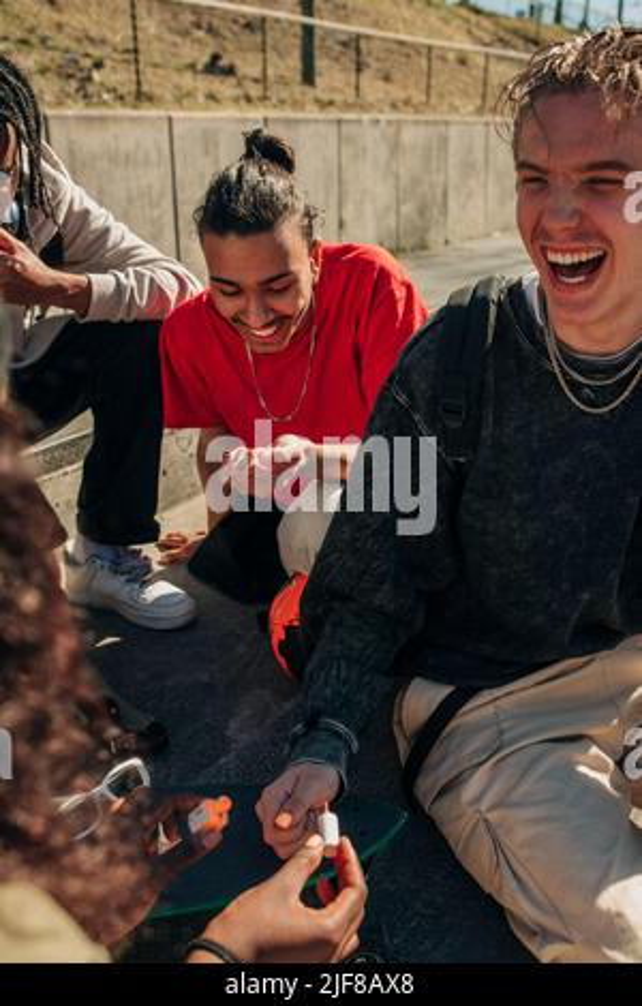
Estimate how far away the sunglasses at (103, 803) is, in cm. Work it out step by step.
Edges: (65, 822), (149, 772)
True size ~ 16.1 cm
Size in pixels = sqrt((149 - 65)**2 + (822 - 772)**2) = 98 px
Focal length ~ 1030 px
Depth = focal length * true size / size in pixels = 1030 * 16.1 / 98 = 169.2 cm
